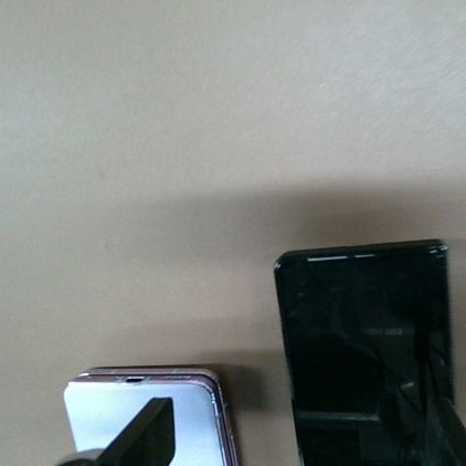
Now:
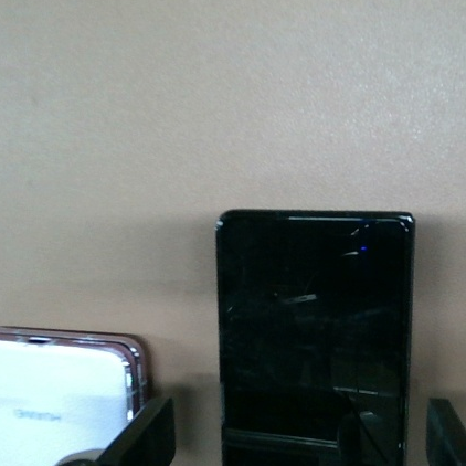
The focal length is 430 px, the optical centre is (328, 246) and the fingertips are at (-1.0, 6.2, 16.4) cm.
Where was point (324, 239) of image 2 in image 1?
[368, 272]
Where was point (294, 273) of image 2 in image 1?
[345, 304]
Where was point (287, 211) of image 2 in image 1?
[335, 249]
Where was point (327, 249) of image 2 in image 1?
[372, 280]
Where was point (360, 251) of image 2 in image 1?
[401, 281]
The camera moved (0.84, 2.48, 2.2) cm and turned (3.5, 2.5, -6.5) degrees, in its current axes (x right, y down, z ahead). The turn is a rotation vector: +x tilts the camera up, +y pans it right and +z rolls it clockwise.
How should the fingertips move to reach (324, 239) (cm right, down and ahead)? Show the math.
In image 1: (368, 272)
Lens distortion: small
Without the rotation = (368, 272) rotated by (-3.5, -2.5, 6.5) degrees = (345, 302)
Shift in y = 302 - 239 = 63 px
Pixels from centre = 302 - 246 = 56 px
Depth = (focal length * move down - pixels from centre * move ahead) / shift = (430 * 2.48 - 56 * 2.2) / 63 = (1066.4 - 123.2) / 63 = 943.2 / 63 = 15.0 cm
Right of the camera = (x - centre x) * depth / focal length = (324 - 328) * 15.0 / 430 = -0.1 cm
Down from the camera = (y - centre y) * depth / focal length = (239 - 246) * 15.0 / 430 = -0.2 cm
From the fingertips = (right, down, depth) - fingertips = (-0.1, -0.2, 15.0) - (-1.0, 6.2, 16.4) = (0.9, -6.4, -1.4) cm
Between the fingers? no
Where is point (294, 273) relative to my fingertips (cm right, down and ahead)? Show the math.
In image 1: (345, 304)
Lens distortion: small
Without the rotation = (345, 304) rotated by (-3.5, -2.5, 6.5) degrees = (318, 331)
Shift in y = 331 - 273 = 58 px
Pixels from centre = 331 - 246 = 85 px
Depth = (focal length * move down - pixels from centre * move ahead) / shift = (430 * 2.48 - 85 * 2.2) / 58 = (1066.4 - 187) / 58 = 879.4 / 58 = 15.2 cm
Right of the camera = (x - centre x) * depth / focal length = (294 - 328) * 15.2 / 430 = -1.2 cm
Down from the camera = (y - centre y) * depth / focal length = (273 - 246) * 15.2 / 430 = 1.0 cm
From the fingertips = (right, down, depth) - fingertips = (-1.2, 1.0, 15.2) - (-1.0, 6.2, 16.4) = (-0.2, -5.2, -1.2) cm
Between the fingers? no
